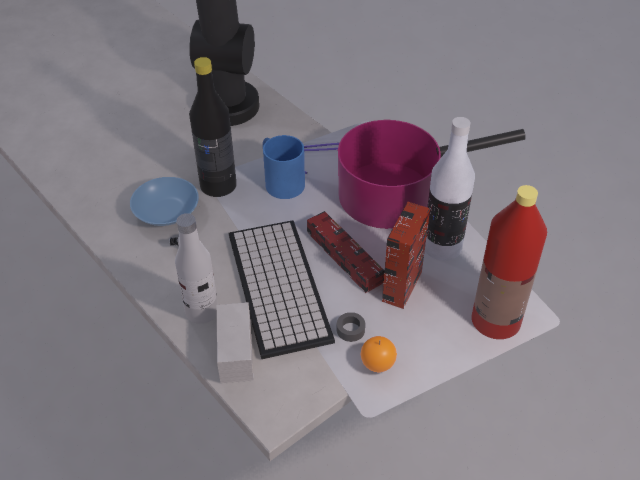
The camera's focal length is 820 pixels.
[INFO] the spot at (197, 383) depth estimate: 233 cm
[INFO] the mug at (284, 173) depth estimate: 162 cm
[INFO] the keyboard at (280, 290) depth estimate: 149 cm
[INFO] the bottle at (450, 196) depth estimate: 143 cm
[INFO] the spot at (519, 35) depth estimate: 353 cm
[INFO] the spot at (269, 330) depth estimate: 143 cm
